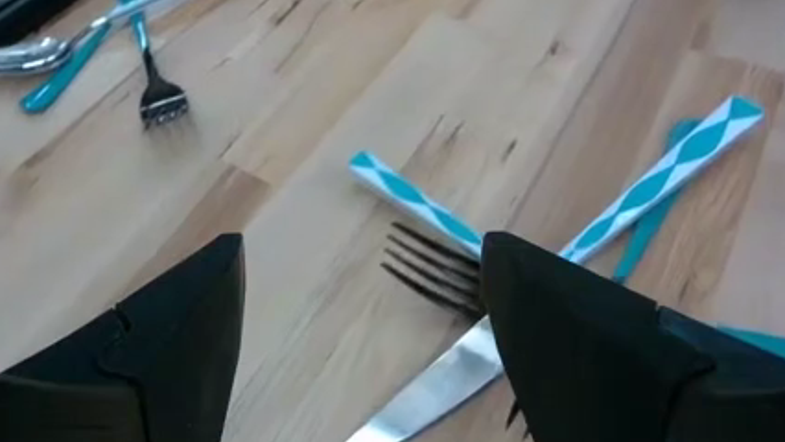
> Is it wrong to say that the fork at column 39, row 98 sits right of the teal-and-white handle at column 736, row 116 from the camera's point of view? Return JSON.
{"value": "yes"}
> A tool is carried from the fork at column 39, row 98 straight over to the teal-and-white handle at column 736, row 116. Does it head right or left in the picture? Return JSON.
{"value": "right"}
